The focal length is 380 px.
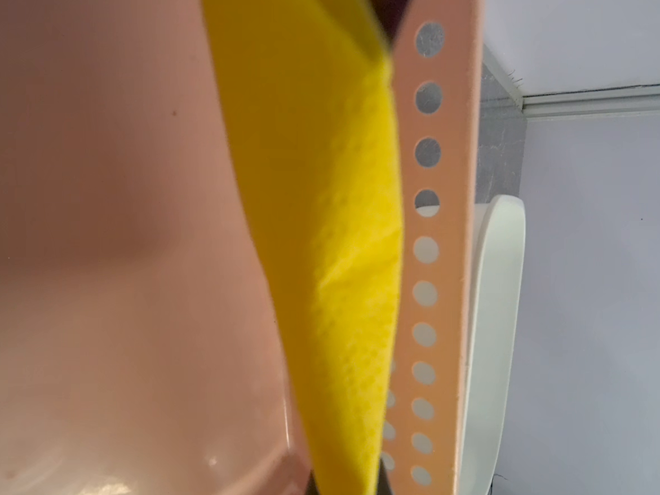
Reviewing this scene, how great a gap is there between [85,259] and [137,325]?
0.078 feet

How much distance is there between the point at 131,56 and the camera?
0.10 meters

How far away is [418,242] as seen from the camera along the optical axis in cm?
12.1

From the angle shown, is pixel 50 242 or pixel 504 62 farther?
pixel 504 62

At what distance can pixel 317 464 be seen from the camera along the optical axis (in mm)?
62

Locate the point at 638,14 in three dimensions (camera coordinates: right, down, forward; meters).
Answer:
(0.312, -0.219, 0.384)

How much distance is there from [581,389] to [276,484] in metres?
0.73

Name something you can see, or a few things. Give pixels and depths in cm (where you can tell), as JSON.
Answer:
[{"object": "yellow paper", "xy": [336, 226]}, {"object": "perforated basket wall", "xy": [452, 226], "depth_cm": 11.5}]

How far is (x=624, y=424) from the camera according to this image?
655 mm

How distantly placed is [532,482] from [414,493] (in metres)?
0.81

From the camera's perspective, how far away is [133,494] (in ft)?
0.39

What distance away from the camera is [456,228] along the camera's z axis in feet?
0.38

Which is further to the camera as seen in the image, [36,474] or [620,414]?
[620,414]

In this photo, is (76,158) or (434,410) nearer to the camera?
(76,158)

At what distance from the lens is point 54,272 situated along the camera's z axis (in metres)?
0.10

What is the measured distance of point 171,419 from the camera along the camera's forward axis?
0.415ft

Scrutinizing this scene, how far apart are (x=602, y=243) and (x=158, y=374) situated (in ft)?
2.46

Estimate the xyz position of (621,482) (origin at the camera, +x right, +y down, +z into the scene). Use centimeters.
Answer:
(53.9, 40.6, 66.8)
